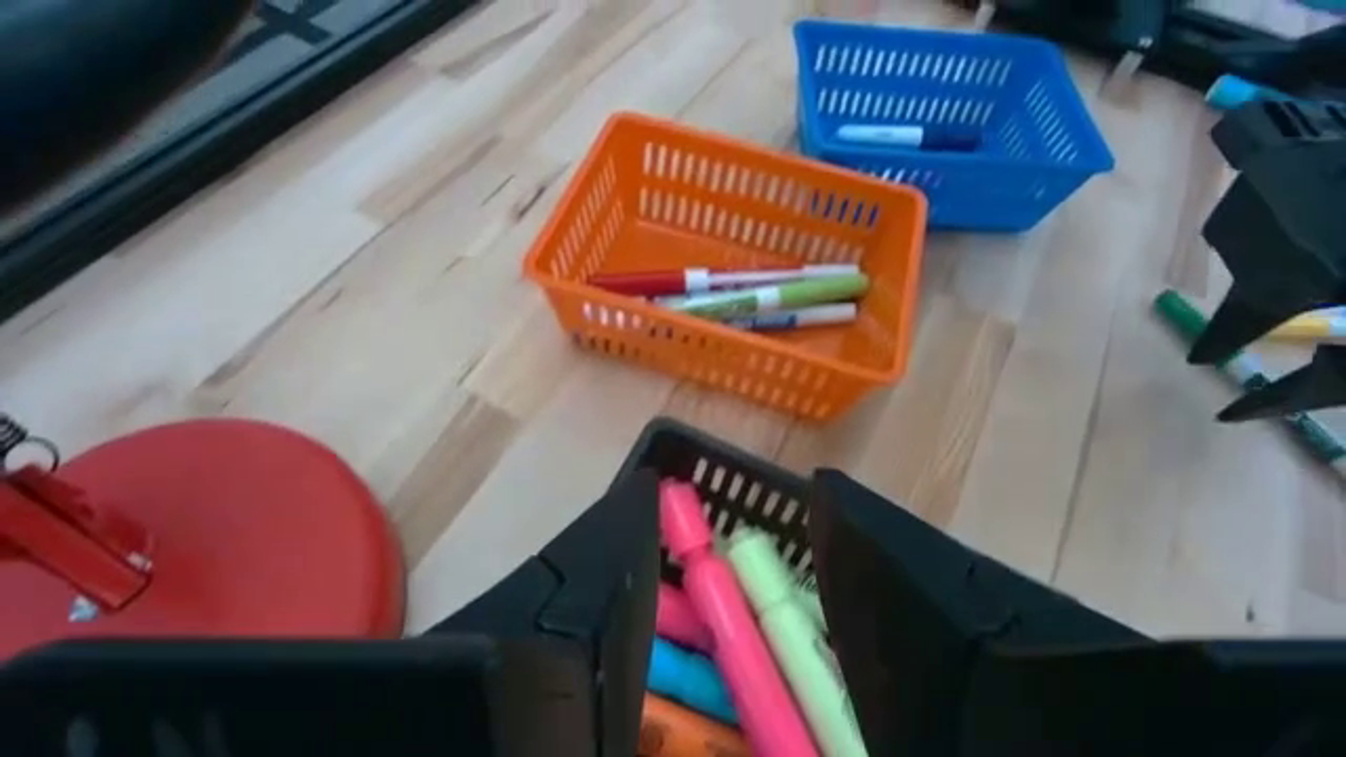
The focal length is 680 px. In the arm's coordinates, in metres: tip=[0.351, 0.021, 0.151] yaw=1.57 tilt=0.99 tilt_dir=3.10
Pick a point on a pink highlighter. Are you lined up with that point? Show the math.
Pink highlighter: at (764, 703)
Going straight down, the gripper lands at: (686, 701)
Gap right in the image ≈ 0.023 m
Gap up in the image ≈ -0.004 m
Image right, in the arm's axes = (cos(yaw), sin(yaw)) = (cos(1.57), sin(1.57)) = (0.001, 1.000)
Image up, in the arm's axes = (-sin(yaw), cos(yaw)) = (-1.000, 0.001)
Move = gap right * image right + gap up * image up = 0.023 * (0.001, 1.000) + (-0.004) * (-1.000, 0.001) = (0.004, 0.023) m
Target = tip + move = (0.351, 0.021) + (0.004, 0.023) = (0.355, 0.044) m
Length of the move = sqrt(0.004^2 + 0.023^2) = 0.023 m
Lined up (within 0.02 m)? 0.023 >= 0.02, so no
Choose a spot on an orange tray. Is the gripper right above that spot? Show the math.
Orange tray: at (684, 198)
Going straight down, the gripper lands at: (686, 701)
Gap right in the image ≈ 0.001 m
Gap up in the image ≈ 0.233 m
Image right, in the arm's axes = (cos(yaw), sin(yaw)) = (cos(1.57), sin(1.57)) = (0.001, 1.000)
Image up, in the arm's axes = (-sin(yaw), cos(yaw)) = (-1.000, 0.001)
Move = gap right * image right + gap up * image up = 0.001 * (0.001, 1.000) + 0.233 * (-1.000, 0.001) = (-0.233, 0.001) m
Target = tip + move = (0.351, 0.021) + (-0.233, 0.001) = (0.118, 0.022) m
Length of the move = sqrt((-0.233)^2 + 0.001^2) = 0.233 m
Lined up (within 0.02 m)? 0.233 >= 0.02, so no
